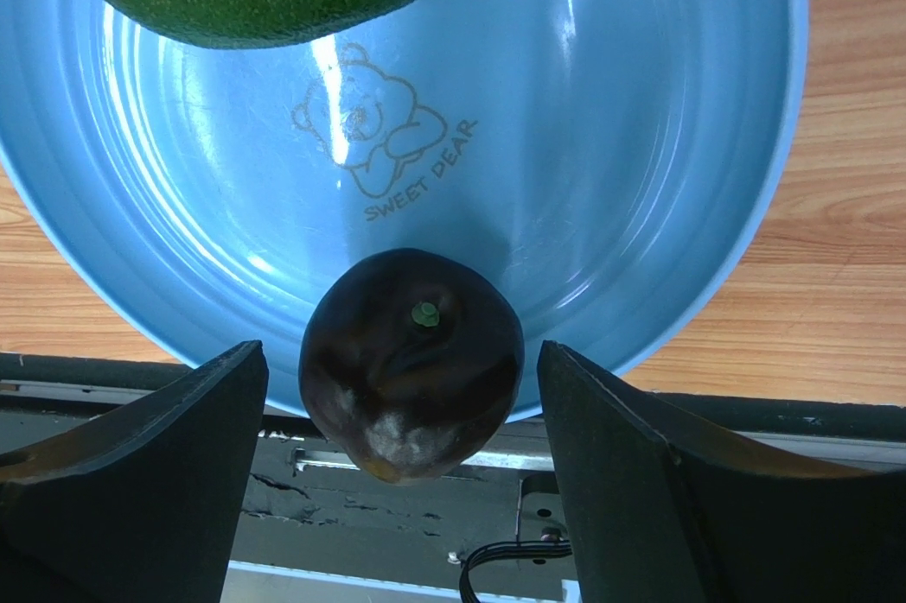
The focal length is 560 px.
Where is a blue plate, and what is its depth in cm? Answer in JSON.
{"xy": [661, 176], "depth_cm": 14.4}
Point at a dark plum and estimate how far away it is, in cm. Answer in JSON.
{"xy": [411, 361], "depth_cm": 13.9}
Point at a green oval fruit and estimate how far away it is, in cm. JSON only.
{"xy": [259, 8], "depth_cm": 9.0}
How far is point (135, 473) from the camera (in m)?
0.079
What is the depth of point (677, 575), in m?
0.073
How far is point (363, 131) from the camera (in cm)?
15.8
